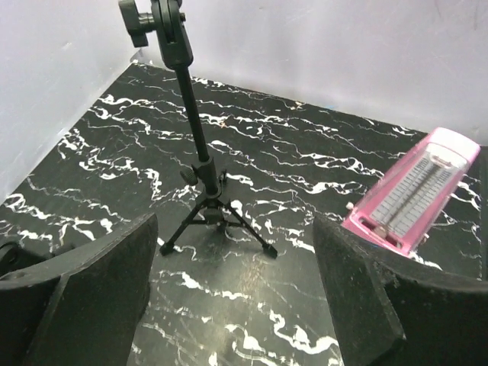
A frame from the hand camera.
1. Which direction should the pink metronome be nudged, right or left, to bring it sideways toward the clip in the picture?
Left
2. Imagine showing someone this image flipped left-to-right; which object would they see farther left, the pink metronome or the clip?
The pink metronome
3. To bring the camera into contact with one of the clip or the pink metronome, which needs more travel?
The pink metronome
